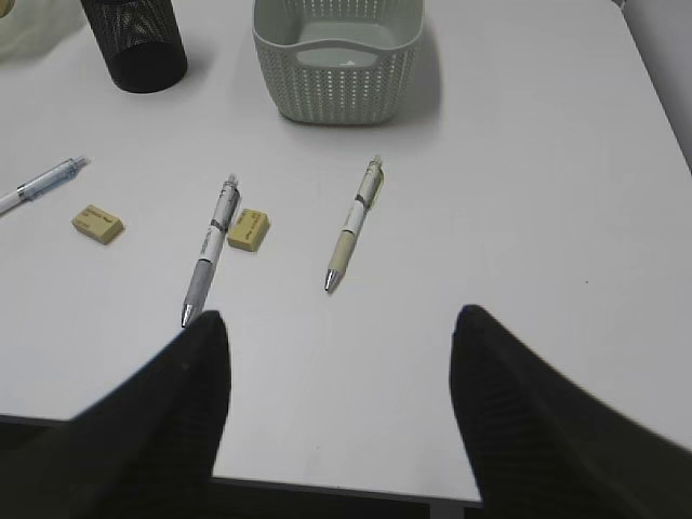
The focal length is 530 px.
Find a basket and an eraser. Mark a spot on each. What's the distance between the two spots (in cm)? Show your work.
Basket: at (337, 58), depth ≈ 46.5 cm
Eraser: at (94, 222), depth ≈ 41.6 cm
Offset across the image ≈ 23.7 cm
Depth offset = 46.5 - 41.6 = 4.9 cm
Straight-line distance = √(offset across the image² + depth offset²) = √(23.7² + 4.9²) = 24.2 cm
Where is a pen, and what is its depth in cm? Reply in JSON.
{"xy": [373, 178], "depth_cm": 44.7}
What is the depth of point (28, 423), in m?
0.339
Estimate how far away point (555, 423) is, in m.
0.075
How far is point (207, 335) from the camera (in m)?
0.104
